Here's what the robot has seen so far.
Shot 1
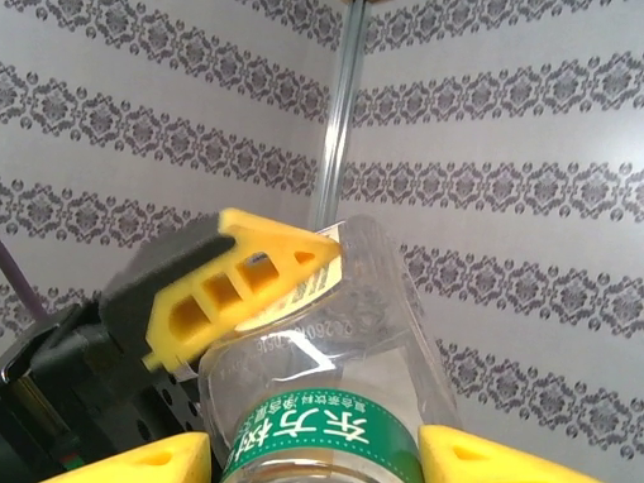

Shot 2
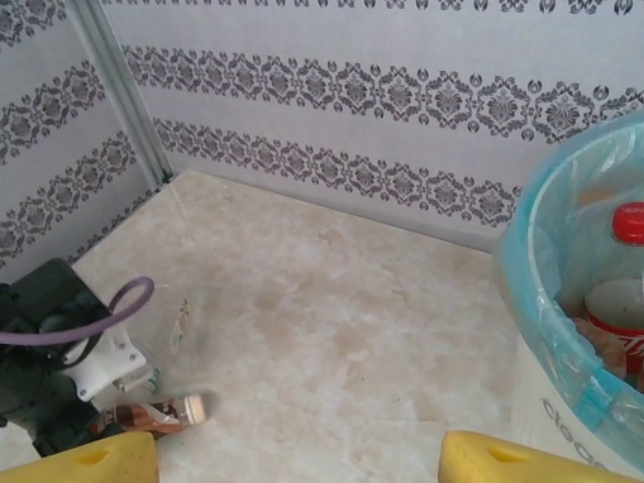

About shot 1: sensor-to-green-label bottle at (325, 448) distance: 8.0 cm
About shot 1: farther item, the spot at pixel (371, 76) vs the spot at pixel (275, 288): the spot at pixel (371, 76)
